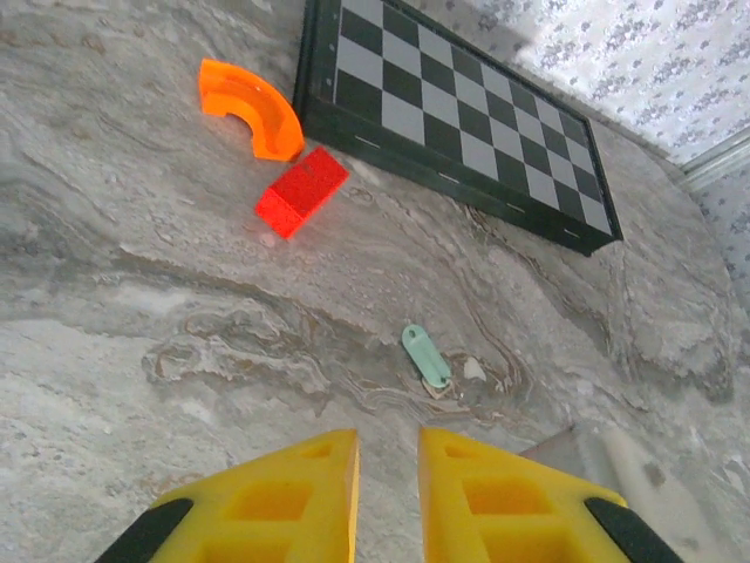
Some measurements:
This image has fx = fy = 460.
With respect to the key at 425,355, what is the relative position of the red block at 301,191 along the camera's left/right, up/down and forward/back axes?
a) 8.2 centimeters to the right, 10.9 centimeters up, 3.2 centimeters back
b) 8.2 centimeters to the right, 10.9 centimeters down, 3.2 centimeters back
c) 8.2 centimeters to the left, 10.9 centimeters up, 3.2 centimeters back
d) 8.2 centimeters to the left, 10.9 centimeters down, 3.2 centimeters back
Answer:
c
Which direction should the gripper move sideways to line up with the checkerboard at 457,117?
a) left
b) right
Answer:
b
Picture-wise, does getting the checkerboard at 457,117 to the key require moving it down or up?
a) up
b) down
Answer:
b
